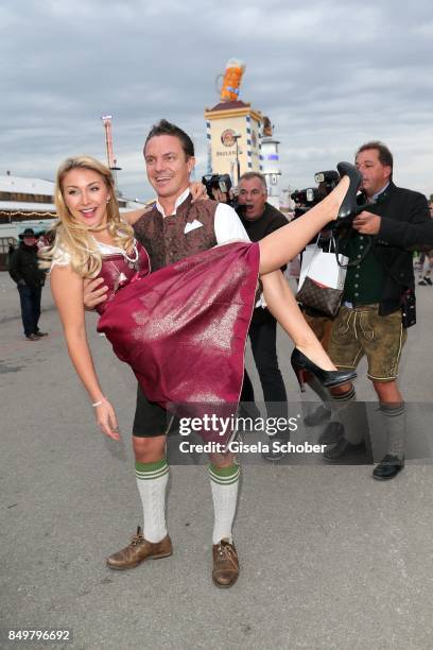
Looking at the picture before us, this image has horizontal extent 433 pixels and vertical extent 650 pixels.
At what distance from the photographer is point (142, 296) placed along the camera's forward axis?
2.28m

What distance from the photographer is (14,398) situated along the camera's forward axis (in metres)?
5.88

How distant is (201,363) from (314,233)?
2.40ft

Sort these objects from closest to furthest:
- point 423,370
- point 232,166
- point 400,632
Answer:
point 400,632, point 423,370, point 232,166

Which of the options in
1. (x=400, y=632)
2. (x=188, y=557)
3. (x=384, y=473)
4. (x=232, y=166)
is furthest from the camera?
(x=232, y=166)

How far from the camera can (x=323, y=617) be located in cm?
231

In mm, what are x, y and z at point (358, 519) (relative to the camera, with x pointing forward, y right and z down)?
(3102, 771, 1059)

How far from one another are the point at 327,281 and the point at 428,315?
22.3 feet

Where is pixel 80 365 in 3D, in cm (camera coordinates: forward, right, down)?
(243, -58, 17)

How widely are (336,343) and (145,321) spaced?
1928 mm

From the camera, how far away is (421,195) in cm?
343

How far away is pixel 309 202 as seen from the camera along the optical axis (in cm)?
366

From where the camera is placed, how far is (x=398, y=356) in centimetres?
353

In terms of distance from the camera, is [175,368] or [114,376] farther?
[114,376]

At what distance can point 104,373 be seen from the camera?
6668mm

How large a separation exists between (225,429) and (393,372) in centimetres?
154

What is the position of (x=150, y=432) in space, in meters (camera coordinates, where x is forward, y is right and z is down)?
(2.61, -0.30, 0.49)

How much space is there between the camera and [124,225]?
8.32ft

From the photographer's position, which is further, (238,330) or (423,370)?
(423,370)

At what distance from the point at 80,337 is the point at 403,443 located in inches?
92.1

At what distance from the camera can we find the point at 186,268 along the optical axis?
232cm

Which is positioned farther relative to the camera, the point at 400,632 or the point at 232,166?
the point at 232,166

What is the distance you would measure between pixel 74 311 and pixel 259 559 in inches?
59.2
